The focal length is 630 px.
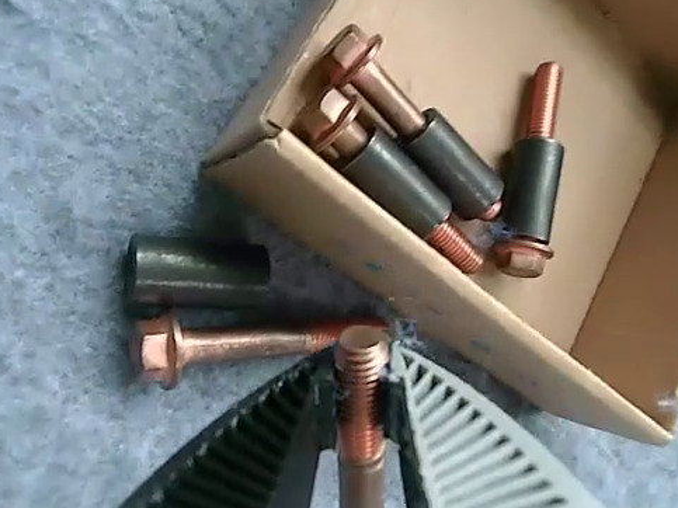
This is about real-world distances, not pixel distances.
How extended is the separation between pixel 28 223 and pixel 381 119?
9.6cm

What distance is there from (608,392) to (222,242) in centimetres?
10.9

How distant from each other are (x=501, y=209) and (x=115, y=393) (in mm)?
130

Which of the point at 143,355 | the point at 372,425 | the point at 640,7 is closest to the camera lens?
the point at 372,425

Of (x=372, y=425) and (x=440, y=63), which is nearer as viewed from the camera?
(x=372, y=425)

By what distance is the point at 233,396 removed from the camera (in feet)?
0.575

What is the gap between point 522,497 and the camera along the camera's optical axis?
0.086 m

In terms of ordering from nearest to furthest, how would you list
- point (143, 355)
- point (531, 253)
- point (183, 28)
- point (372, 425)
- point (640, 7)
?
point (372, 425) < point (143, 355) < point (183, 28) < point (531, 253) < point (640, 7)

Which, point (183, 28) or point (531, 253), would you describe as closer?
point (183, 28)

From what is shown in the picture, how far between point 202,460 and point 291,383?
0.025 m

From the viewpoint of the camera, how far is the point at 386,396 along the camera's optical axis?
12.0 cm

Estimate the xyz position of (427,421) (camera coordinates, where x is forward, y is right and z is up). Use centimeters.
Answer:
(10.6, 1.5, -2.8)

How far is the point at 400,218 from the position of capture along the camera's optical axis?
7.20 inches

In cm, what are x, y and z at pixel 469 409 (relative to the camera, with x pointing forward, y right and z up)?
(10.9, 2.3, -2.7)

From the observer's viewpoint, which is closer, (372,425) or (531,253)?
(372,425)

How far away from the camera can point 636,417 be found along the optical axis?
16.8 cm

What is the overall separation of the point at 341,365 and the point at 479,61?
0.134 metres

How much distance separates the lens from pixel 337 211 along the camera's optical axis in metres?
0.139

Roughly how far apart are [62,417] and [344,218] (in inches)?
3.35

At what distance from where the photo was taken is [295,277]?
0.184m

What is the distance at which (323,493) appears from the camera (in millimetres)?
183

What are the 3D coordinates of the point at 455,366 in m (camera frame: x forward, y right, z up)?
(0.206, 0.038, -0.037)

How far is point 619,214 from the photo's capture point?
239 mm
